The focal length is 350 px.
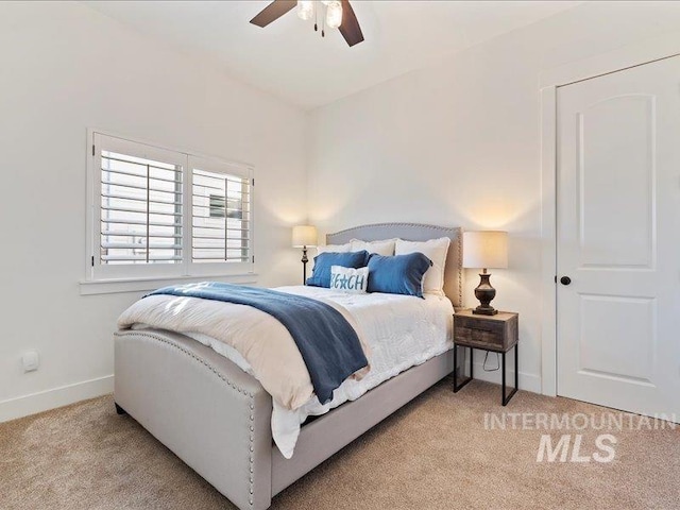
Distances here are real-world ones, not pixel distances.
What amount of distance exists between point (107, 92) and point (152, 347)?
7.00 feet

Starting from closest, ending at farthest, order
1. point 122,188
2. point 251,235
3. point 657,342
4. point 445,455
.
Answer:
point 445,455, point 657,342, point 122,188, point 251,235

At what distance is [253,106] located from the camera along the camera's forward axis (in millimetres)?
3850

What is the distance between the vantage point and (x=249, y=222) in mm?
3812

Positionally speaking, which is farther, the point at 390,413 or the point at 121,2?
the point at 121,2

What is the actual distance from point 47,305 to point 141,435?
1.23 m

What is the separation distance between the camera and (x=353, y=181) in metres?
4.01

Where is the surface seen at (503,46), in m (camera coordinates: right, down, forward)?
(1.37, -1.76, 2.91)

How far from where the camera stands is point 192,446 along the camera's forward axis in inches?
63.6

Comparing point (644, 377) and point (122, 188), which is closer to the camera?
point (644, 377)

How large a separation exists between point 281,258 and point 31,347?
2363 millimetres

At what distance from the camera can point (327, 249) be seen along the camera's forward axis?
3.79m

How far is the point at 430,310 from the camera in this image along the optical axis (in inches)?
103

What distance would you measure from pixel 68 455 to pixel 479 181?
11.2ft

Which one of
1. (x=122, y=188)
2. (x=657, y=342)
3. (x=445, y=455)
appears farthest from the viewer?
(x=122, y=188)

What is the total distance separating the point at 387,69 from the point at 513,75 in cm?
120

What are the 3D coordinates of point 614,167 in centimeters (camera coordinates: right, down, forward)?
(195, -62, 245)

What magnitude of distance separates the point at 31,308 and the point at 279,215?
7.94 ft

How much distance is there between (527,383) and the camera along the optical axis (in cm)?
277

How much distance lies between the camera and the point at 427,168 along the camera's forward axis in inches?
133

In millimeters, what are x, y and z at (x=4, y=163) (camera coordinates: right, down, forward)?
(-2213, -607, 2281)

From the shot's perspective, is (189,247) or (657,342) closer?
(657,342)

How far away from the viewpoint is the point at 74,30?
102 inches
